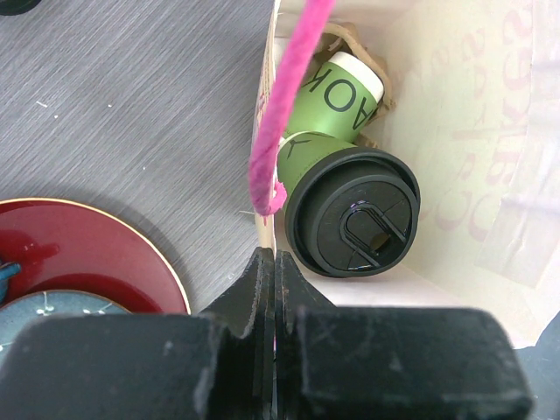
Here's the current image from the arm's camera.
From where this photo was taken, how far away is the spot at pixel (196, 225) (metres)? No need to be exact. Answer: 0.39 metres
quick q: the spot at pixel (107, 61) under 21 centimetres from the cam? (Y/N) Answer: N
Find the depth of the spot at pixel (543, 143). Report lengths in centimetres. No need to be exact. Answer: 20 centimetres
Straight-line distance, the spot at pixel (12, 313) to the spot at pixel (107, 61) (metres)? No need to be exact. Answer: 0.28 metres
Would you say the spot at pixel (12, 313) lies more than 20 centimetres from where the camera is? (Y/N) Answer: Y
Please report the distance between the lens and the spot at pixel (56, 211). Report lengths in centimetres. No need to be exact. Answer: 36 centimetres
